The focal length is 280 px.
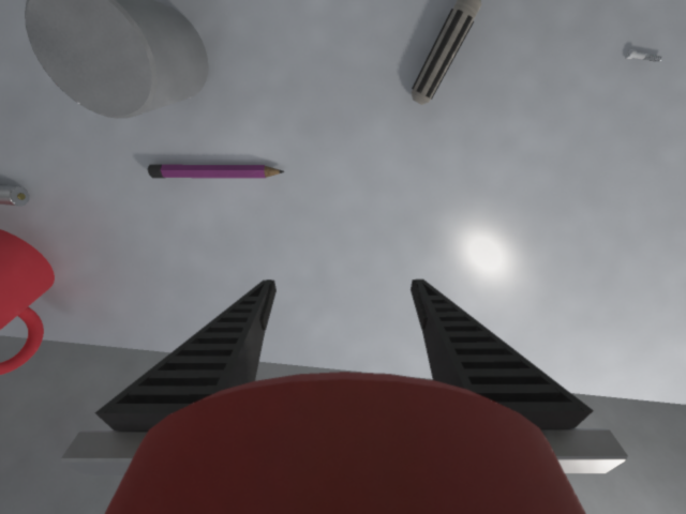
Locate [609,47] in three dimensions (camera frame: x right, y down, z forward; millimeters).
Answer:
(161, -126, 171)

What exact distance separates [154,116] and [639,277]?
0.445 metres

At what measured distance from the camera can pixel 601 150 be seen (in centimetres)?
20.7

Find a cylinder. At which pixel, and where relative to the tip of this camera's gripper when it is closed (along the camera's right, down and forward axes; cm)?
(117, 53), offset (-9.0, -9.2, 0.5)

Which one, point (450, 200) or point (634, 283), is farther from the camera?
point (634, 283)

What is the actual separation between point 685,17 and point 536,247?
16.2cm

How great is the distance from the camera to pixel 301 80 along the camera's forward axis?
175 mm

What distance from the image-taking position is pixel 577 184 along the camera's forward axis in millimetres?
223

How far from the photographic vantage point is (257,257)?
253 mm

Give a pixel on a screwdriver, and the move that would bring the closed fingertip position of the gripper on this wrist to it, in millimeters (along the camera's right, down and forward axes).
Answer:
(445, 49), offset (57, -126, 50)

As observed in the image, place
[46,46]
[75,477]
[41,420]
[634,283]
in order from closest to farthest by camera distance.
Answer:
[46,46]
[634,283]
[75,477]
[41,420]

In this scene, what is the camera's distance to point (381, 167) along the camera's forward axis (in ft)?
0.686

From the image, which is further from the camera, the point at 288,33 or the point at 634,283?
the point at 634,283

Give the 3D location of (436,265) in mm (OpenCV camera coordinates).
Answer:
(88, 8, 265)

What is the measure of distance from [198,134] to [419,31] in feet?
0.498

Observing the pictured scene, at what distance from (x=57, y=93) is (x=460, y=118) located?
25.6 cm

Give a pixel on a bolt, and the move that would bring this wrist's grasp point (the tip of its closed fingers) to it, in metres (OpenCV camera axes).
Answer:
(641,56), offset (0.180, -0.132, 0.062)

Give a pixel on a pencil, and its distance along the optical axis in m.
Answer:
(211,171), 0.198 m

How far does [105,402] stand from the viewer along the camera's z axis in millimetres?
414

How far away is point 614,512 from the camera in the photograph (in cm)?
45.1

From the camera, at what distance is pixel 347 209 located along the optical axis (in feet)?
0.749
